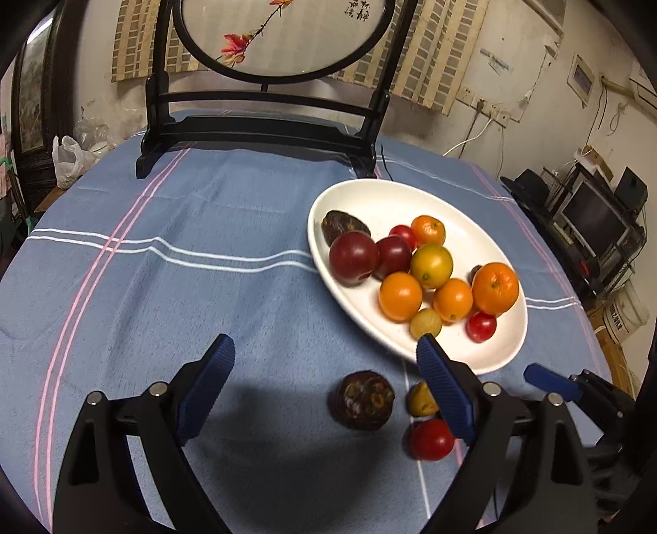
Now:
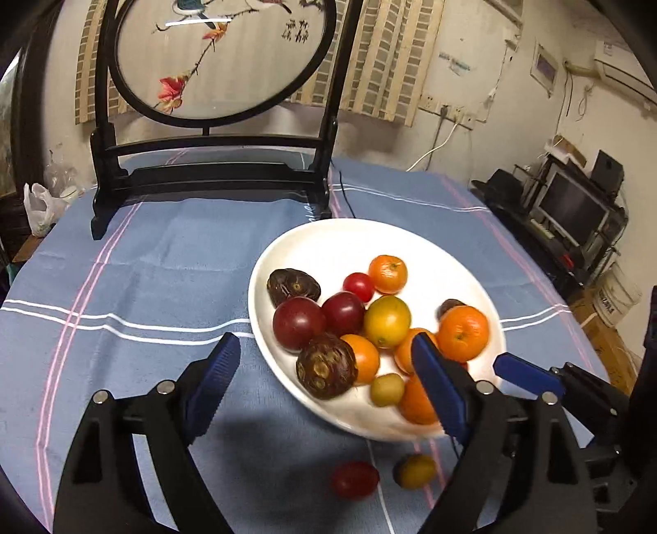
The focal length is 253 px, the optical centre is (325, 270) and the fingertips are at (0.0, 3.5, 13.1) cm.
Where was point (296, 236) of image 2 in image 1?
[348, 186]
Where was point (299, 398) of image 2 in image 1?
[352, 316]
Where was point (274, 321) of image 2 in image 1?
[332, 250]
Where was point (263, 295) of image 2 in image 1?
[319, 230]
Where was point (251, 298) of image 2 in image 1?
[310, 229]
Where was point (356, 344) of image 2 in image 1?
[402, 280]
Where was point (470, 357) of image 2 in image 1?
[502, 308]
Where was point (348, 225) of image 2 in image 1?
[394, 186]
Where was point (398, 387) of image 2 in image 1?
[436, 325]
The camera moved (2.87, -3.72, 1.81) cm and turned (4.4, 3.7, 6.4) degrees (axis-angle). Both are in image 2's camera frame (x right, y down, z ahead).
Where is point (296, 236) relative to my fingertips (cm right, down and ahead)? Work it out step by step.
Same point in image 1: (348, 186)
Lens distortion: too large to triangulate
Depth by eye ≈ 26.4 cm
Right of the camera = (x − centre x) × depth / focal length = (296 − 325) × 26.4 / 253 = -3.0 cm
Down from the camera = (y − centre y) × depth / focal length = (236 − 270) × 26.4 / 253 = -3.5 cm
From the fingertips = (right, down, depth) − fingertips = (-3.0, -3.5, 26.4) − (0.0, 3.5, 13.1) = (-3.0, -7.0, 13.3) cm
If I closed now, would that point be between the fingertips? no
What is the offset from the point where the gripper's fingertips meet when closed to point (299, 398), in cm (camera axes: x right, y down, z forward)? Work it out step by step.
Same point in image 1: (352, 316)
Lens distortion: too large to triangulate
Depth by eye ≈ 13.8 cm
Right of the camera ≈ -1.6 cm
Down from the camera ≈ 7.7 cm
From the fingertips = (right, down, depth) − fingertips = (-1.6, 7.7, 13.8) − (0.0, 3.5, 13.1) = (-1.6, 4.2, 0.7) cm
If I closed now, would that point be between the fingertips? no
